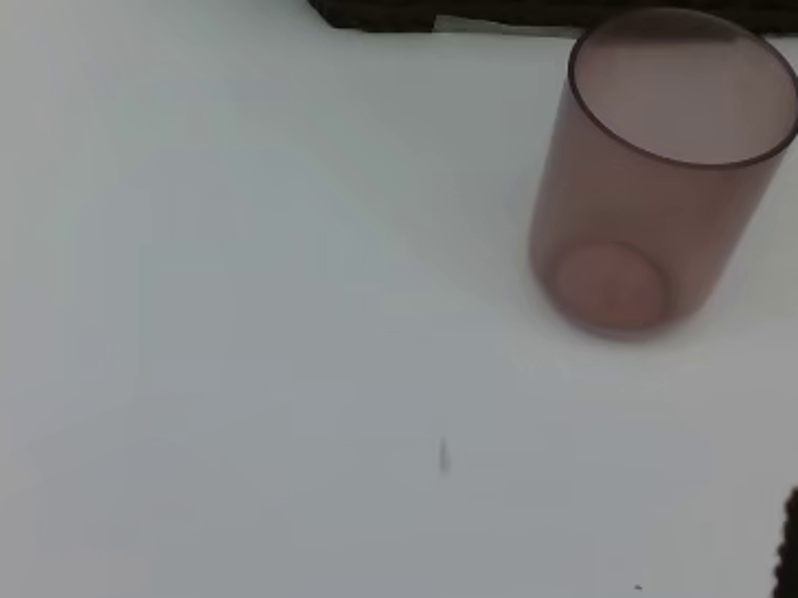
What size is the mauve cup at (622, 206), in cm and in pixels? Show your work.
True size ≈ 10.5 cm
Endpoints: (564, 314), (723, 21)
Size in pixels = √((723 - 564)² + (314 - 21)²) = 333 px
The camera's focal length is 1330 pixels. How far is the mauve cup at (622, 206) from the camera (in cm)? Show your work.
Distance = focal length × true size / size in pixels = 1330 × 10.5 / 333 = 41.9 cm
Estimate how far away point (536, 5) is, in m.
0.53
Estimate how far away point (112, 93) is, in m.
0.51
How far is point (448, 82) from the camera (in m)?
0.52
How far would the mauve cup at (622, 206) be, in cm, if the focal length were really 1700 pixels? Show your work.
Distance = focal length × true size / size in pixels = 1700 × 10.5 / 333 = 53.6 cm
